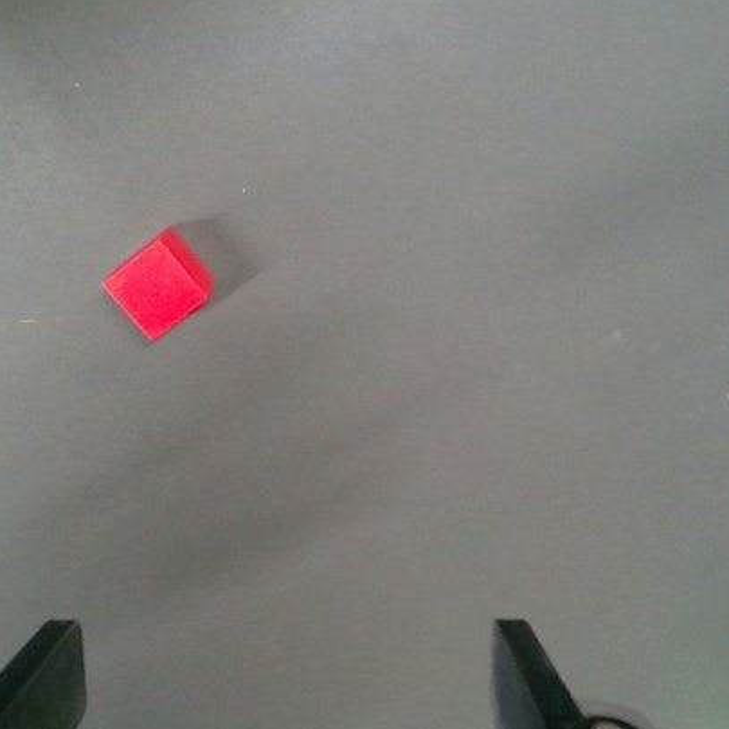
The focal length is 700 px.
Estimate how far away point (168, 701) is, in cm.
46.7
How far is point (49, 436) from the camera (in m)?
0.387
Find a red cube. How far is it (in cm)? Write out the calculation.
Pixel: (161, 283)
Opposite edges: (127, 311), (196, 256)
Apparent span = √((196 − 127)² + (311 − 256)²) = 88 px
Physical span ≈ 4.3 cm
Depth = focal length × physical span / apparent span = 700 × 4.3 / 88 = 34.2 cm
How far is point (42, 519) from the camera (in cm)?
40.6
